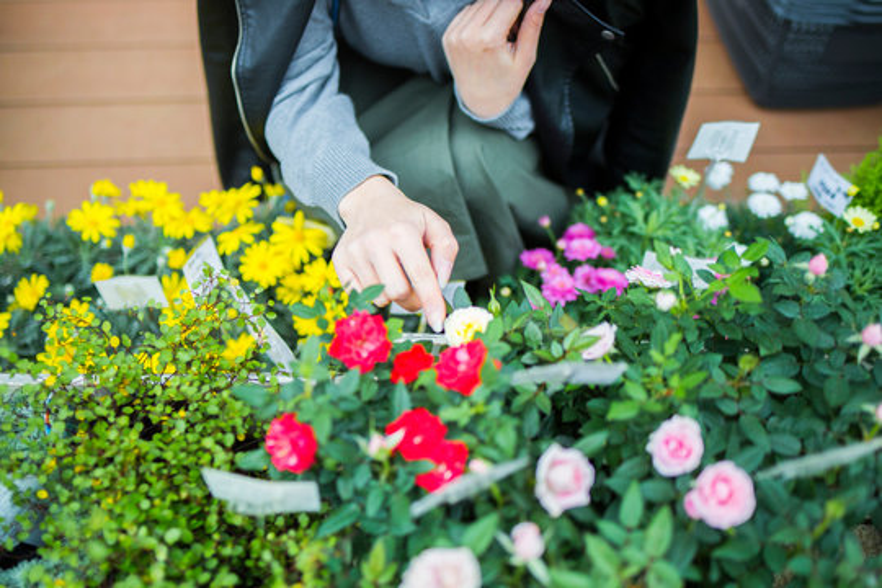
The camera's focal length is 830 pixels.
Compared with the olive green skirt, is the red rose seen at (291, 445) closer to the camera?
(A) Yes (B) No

A

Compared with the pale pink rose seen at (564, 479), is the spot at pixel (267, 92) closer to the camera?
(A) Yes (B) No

B

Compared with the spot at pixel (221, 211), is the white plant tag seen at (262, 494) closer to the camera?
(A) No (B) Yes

B

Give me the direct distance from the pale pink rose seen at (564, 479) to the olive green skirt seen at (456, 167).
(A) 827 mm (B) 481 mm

B

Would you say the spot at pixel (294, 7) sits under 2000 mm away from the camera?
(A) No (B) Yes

B

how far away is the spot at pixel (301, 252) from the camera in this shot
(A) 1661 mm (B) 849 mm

B

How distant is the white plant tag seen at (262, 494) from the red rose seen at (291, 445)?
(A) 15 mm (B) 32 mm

B

